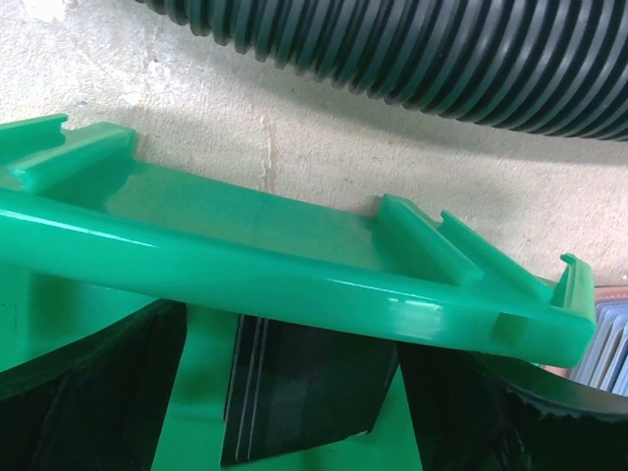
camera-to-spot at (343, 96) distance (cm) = 13.3
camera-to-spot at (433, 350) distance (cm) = 10.5
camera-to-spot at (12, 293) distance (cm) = 12.6
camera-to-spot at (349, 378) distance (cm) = 16.0
